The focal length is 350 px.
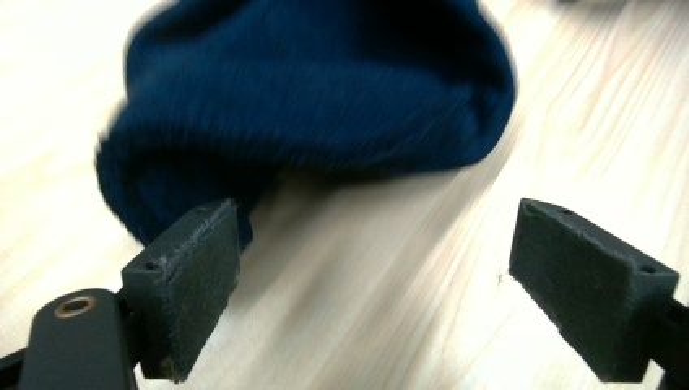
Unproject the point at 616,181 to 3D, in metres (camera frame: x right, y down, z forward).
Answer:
(0.127, -0.007, 0.163)

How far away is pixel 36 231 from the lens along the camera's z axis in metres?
0.142

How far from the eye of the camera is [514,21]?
213 mm

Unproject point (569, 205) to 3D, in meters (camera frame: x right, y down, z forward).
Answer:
(0.100, 0.005, 0.156)

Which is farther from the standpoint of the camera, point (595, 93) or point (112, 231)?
point (595, 93)

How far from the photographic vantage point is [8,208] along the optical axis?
0.146 meters

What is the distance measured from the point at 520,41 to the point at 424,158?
115 mm

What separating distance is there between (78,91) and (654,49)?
1.040 feet

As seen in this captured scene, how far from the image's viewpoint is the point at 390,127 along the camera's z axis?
13.1 centimetres

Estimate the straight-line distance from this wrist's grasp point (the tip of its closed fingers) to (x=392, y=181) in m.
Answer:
0.048

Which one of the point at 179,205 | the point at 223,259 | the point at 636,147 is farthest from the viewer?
the point at 636,147

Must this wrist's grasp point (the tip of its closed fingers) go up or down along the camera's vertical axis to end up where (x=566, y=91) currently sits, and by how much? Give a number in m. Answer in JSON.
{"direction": "up", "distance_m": 0.063}

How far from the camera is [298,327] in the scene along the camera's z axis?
129mm

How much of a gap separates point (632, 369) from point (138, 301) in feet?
0.305

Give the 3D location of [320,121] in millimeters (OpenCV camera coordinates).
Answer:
(-8, -24, 113)

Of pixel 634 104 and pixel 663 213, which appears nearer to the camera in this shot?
pixel 663 213

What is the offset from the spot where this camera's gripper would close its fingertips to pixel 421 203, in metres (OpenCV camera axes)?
(0.024, -0.004, 0.040)

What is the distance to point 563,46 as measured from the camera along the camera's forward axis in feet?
0.669

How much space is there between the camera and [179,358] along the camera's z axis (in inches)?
2.66

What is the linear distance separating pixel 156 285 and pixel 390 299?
3.61 inches

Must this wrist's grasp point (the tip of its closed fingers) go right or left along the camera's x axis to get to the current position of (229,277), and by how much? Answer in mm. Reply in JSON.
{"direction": "left", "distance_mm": 40}

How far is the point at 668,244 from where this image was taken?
5.90 inches

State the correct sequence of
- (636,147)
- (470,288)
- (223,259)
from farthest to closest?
(636,147), (470,288), (223,259)

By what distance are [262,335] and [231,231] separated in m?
0.054

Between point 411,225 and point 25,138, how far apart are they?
0.180 m

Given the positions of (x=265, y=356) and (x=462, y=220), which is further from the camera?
(x=462, y=220)

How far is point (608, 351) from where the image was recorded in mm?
68
